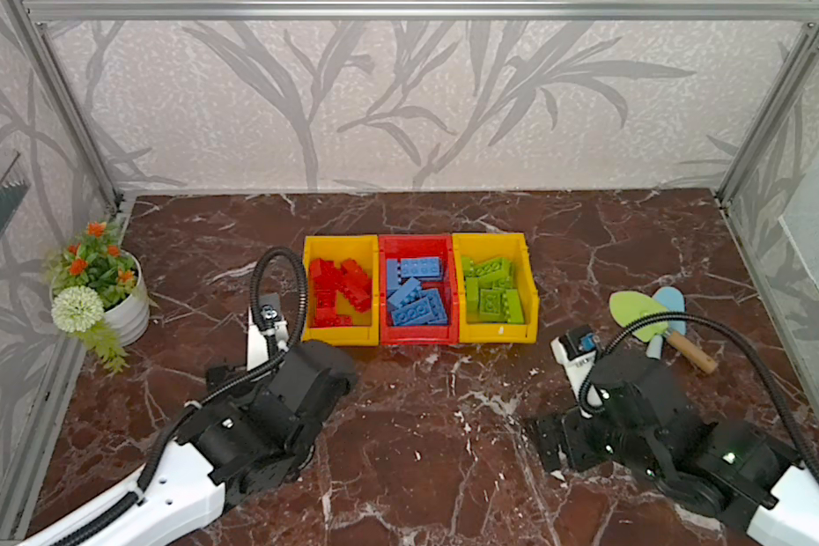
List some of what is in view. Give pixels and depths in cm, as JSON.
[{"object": "green lego long", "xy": [484, 302], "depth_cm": 104.4}, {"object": "blue lego near bins", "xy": [409, 267], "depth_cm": 107.8}, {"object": "red middle bin", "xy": [394, 247], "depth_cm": 111.2}, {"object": "blue lego tilted", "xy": [413, 304], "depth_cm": 103.6}]
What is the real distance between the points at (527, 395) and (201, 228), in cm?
64.6
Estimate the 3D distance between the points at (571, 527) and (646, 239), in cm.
55.0
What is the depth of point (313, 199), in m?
1.227
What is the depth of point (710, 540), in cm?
83.8
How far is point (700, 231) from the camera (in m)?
1.180
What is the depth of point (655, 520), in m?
0.854
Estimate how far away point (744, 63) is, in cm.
106.6
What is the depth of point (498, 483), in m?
0.883
